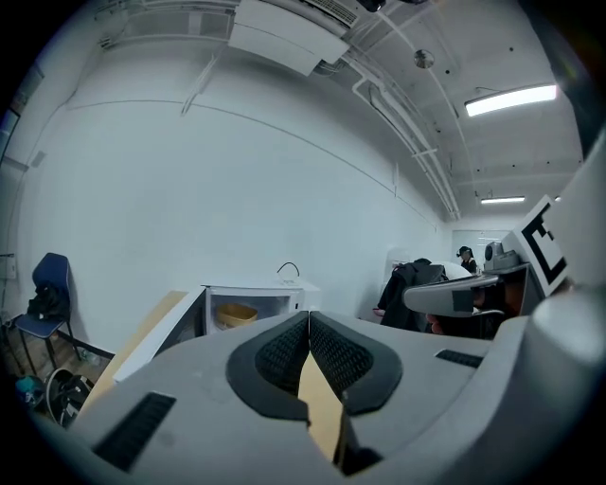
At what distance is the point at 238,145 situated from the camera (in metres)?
0.842

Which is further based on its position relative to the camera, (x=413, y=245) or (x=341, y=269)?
(x=413, y=245)

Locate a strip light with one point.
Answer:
(510, 97)

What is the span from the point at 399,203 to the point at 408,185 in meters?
0.600

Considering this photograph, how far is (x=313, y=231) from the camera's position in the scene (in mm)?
1159

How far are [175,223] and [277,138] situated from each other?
0.952 metres

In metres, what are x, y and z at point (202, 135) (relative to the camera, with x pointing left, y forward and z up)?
(0.689, 0.709, 0.720)

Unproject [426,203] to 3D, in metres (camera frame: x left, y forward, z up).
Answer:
(-2.672, 2.513, 0.859)

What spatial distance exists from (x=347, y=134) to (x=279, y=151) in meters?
0.909

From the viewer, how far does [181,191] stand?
0.687 metres

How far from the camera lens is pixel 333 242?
4.149ft

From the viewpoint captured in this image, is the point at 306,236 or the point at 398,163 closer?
the point at 306,236

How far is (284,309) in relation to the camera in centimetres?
51.7

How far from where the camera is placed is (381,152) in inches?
65.35

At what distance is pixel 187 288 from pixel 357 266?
1461 millimetres

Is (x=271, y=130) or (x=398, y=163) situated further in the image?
(x=398, y=163)

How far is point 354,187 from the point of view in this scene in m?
1.387

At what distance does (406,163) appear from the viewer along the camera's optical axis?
2077 millimetres
